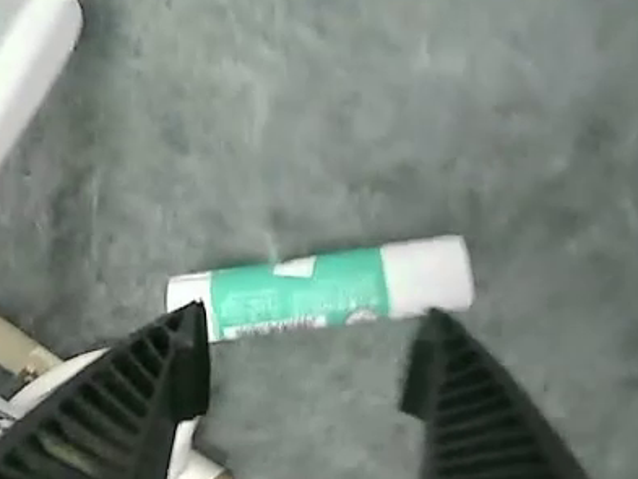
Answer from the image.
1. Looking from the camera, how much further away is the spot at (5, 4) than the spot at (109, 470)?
14.0 centimeters
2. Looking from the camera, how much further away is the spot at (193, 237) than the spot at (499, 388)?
11.0 centimeters
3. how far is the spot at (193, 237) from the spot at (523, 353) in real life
10.0 centimeters
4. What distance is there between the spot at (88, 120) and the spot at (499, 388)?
16.4 centimeters
